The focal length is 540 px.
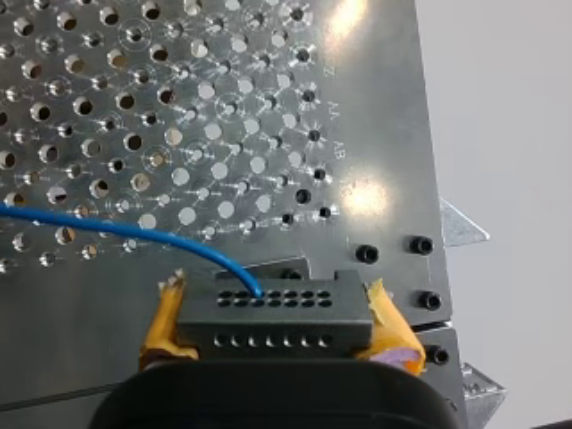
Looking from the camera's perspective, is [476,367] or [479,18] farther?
[476,367]

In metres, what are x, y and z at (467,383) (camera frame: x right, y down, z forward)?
(0.110, 0.102, 0.329)

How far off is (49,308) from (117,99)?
0.355 ft

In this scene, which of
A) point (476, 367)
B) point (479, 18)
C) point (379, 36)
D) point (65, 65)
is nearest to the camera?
point (65, 65)

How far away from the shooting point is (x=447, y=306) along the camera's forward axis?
291 mm

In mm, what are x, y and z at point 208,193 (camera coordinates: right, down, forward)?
(-39, -10, 270)

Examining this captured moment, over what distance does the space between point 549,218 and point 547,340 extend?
7.8 centimetres

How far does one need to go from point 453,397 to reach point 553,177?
0.140m

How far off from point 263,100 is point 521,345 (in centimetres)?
22.0

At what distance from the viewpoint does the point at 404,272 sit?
0.946 ft

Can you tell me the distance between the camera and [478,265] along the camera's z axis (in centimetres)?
32.2

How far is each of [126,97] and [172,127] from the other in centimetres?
2.7

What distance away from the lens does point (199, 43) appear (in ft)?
0.869

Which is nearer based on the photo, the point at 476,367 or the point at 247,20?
the point at 247,20

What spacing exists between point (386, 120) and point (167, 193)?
0.390 feet

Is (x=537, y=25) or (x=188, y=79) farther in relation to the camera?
(x=537, y=25)

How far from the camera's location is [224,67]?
0.270 meters

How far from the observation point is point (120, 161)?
0.263 metres

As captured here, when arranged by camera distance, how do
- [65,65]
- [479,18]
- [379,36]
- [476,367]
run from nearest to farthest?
[65,65]
[379,36]
[479,18]
[476,367]

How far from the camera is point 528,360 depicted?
34.3 cm

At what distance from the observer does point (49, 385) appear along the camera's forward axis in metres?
0.262

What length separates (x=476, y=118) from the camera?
309 mm

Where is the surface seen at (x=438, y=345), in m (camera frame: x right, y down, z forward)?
(0.082, 0.071, 0.292)
